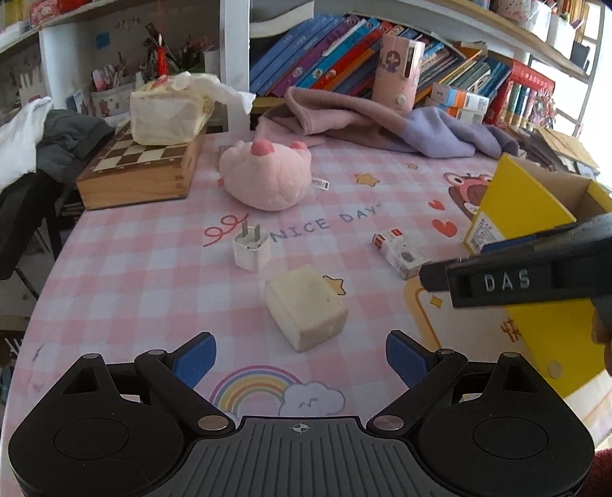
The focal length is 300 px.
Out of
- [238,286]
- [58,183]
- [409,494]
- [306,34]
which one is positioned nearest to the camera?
[409,494]

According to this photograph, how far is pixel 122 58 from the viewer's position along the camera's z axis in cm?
54.0

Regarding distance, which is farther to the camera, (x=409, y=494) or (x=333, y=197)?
(x=333, y=197)

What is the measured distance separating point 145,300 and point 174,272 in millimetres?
38

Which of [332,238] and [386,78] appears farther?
[386,78]

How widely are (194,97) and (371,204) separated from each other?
0.251 metres

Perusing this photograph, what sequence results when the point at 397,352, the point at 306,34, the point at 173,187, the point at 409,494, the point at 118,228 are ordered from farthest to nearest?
the point at 306,34, the point at 173,187, the point at 118,228, the point at 397,352, the point at 409,494

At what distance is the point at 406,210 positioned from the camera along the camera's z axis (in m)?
0.354

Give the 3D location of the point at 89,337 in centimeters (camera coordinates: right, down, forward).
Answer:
(-18.0, 7.2, 19.3)

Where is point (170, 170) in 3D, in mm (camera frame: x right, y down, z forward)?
(-154, -91, 311)

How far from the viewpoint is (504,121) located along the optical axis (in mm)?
662

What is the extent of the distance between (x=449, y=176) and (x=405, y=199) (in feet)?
0.458

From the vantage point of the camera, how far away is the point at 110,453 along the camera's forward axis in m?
0.041

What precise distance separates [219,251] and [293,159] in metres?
0.116

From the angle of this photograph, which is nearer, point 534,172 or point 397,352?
point 397,352

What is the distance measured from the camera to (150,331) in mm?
207

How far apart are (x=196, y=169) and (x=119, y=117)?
333mm

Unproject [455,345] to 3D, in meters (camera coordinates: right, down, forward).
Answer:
(0.124, 0.080, 0.218)

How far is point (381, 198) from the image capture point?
1.214 ft

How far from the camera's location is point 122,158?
12.52 inches

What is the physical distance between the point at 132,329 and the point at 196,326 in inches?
2.17

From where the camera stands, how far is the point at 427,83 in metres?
0.552

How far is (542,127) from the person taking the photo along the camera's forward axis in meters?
0.522
